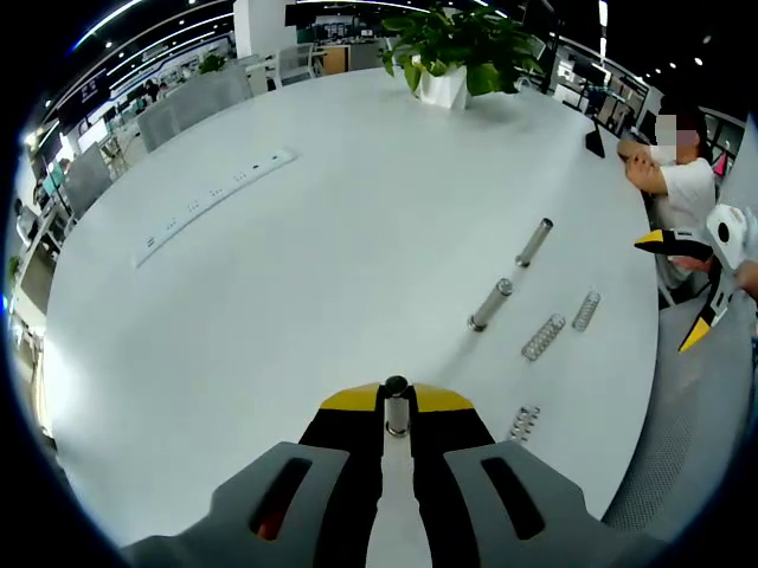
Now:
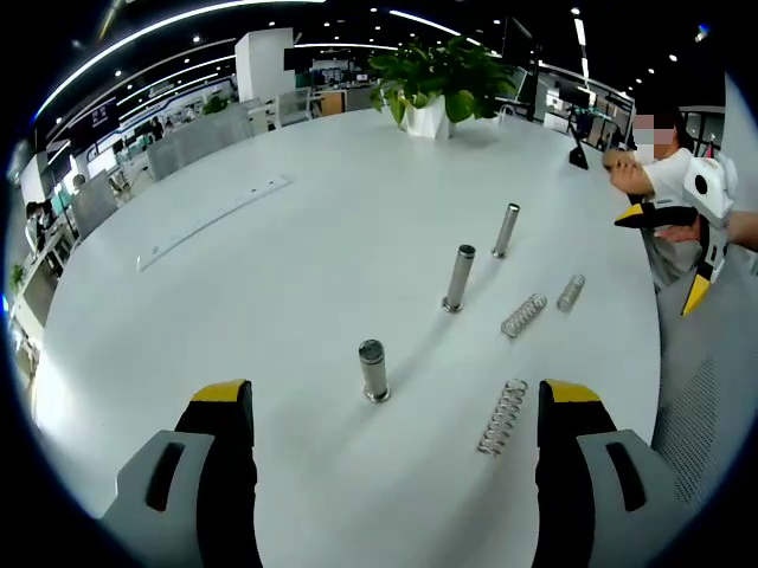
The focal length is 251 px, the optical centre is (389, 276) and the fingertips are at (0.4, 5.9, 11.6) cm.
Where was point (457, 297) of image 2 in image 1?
[484, 319]
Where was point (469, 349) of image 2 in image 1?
[491, 372]
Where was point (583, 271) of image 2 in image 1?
[598, 287]
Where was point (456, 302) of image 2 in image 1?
[483, 322]
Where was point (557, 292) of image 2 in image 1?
[574, 311]
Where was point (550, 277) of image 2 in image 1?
[567, 291]
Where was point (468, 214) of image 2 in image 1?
[490, 209]
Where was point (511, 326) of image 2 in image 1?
[532, 349]
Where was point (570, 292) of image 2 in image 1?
[586, 312]
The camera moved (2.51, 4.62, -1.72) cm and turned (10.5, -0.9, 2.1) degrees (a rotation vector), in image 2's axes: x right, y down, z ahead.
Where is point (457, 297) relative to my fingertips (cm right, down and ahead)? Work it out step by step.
Match in image 1: (484, 319)
Lens distortion: small
Corrected for the turn = (484, 319) rotated by (-10.5, 0.9, -2.1) degrees = (496, 365)
Shift in y = 365 - 297 = 68 px
Pixels from centre = 365 - 276 = 89 px
Depth = (focal length × move down - pixels from centre × move ahead) / shift = (251 × 4.62 - 89 × (-1.72)) / 68 = (1159.62 - (-153.08)) / 68 = 1312.7 / 68 = 19.3 cm
Right of the camera ≈ 5.4 cm
Down from the camera ≈ 1.7 cm
Offset = (right, down, depth) - fingertips = (5.4, 1.7, 19.3) - (0.4, 5.9, 11.6) = (5.0, -4.2, 7.7) cm
If I closed now, would that point be between the fingertips? no
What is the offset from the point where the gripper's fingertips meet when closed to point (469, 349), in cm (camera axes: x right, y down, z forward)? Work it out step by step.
Match in image 1: (491, 372)
Lens distortion: too large to triangulate
Depth by eye ≈ 17.1 cm
Right of the camera ≈ 5.9 cm
Down from the camera ≈ 5.3 cm
Offset = (right, down, depth) - fingertips = (5.9, 5.3, 17.1) - (0.4, 5.9, 11.6) = (5.5, -0.6, 5.5) cm
If I closed now, would that point be between the fingertips? no
